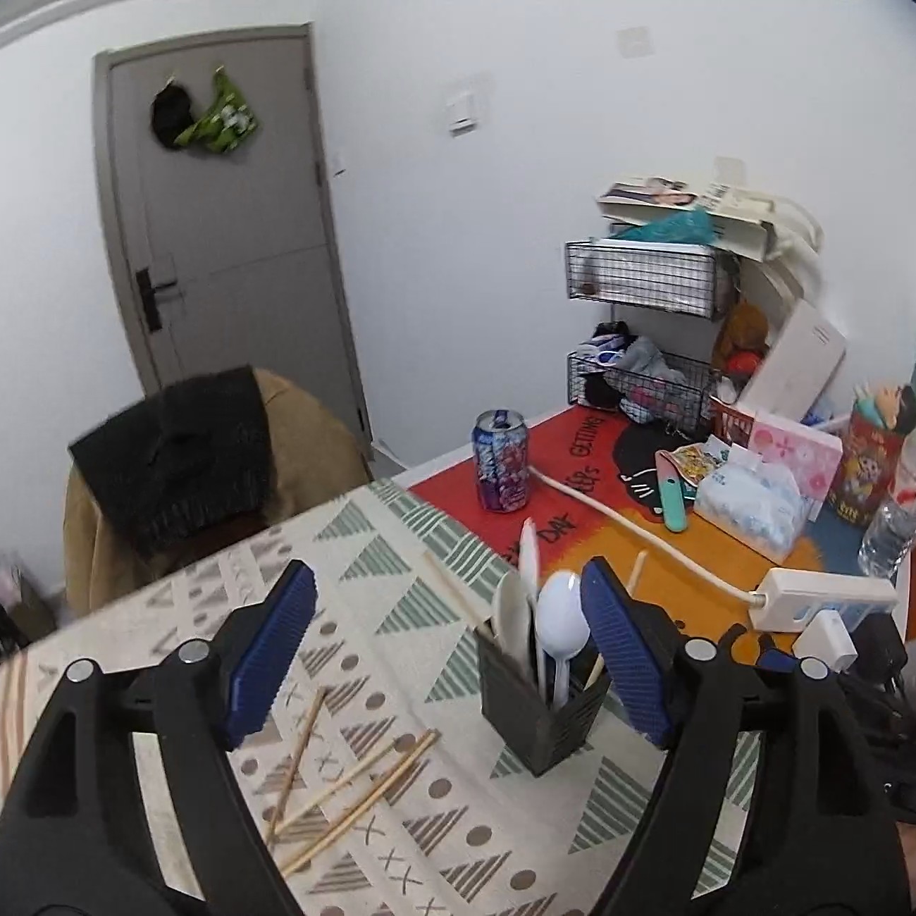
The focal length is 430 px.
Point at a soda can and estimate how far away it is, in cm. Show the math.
Position in the image: (503, 462)
Endpoints: (499, 409), (499, 512)
Size in pixels = 512 - 409 = 103 px
Actual size ~ 12.3 cm
Distance from the camera = focal length * actual size / size in pixels = 430 * 12.3 / 103 = 51.3 cm
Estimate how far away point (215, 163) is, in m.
1.15
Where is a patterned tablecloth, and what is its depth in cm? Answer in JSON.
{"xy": [376, 564], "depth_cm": 45.1}
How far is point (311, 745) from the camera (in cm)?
27.2
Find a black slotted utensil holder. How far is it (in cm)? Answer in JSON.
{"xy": [535, 695], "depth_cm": 19.3}
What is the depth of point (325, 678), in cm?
33.0
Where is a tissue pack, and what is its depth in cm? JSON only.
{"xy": [753, 508], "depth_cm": 39.1}
